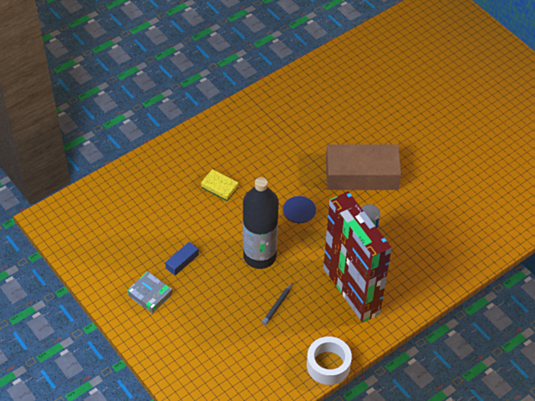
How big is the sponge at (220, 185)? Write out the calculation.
Real size ≈ 9.1 cm
Opposite edges: (205, 178), (234, 192)
Size in the image = √((234 − 205)² + (192 − 178)²) = 32 px
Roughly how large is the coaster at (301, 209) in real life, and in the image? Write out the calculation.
Real size ≈ 8.5 cm
Opposite edges: (283, 209), (315, 209)
Size in the image = 315 − 283 = 32 px
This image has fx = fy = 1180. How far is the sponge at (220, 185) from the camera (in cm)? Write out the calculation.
Distance from the camera = focal length × real size ÷ size in the image = 1180 × 9.1 ÷ 32 = 335.6 cm
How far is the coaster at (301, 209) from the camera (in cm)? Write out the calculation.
Distance from the camera = focal length × real size ÷ size in the image = 1180 × 8.5 ÷ 32 = 313.4 cm
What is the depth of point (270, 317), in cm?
295.6
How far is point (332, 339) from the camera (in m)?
2.88
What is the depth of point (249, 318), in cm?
296.6
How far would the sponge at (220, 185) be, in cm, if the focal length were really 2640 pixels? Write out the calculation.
Distance from the camera = focal length × real size ÷ size in the image = 2640 × 9.1 ÷ 32 = 750.8 cm
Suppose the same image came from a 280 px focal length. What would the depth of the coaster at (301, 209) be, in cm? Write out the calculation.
Distance from the camera = focal length × real size ÷ size in the image = 280 × 8.5 ÷ 32 = 74.4 cm
